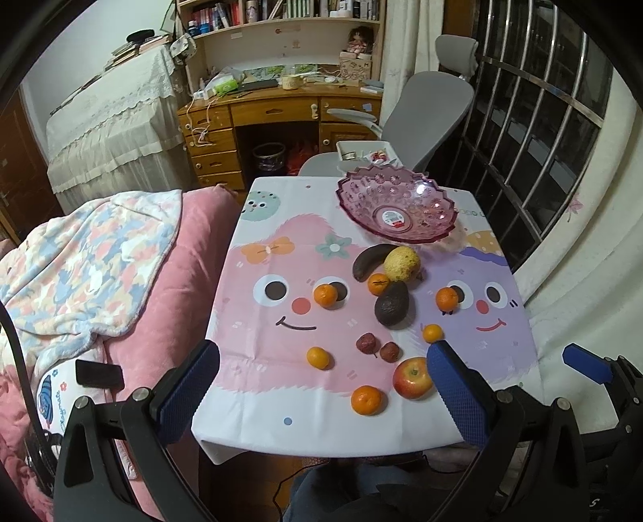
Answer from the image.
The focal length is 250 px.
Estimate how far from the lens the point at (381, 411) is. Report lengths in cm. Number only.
33.0

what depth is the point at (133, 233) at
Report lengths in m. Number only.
0.713

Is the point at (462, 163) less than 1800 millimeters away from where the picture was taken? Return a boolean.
true

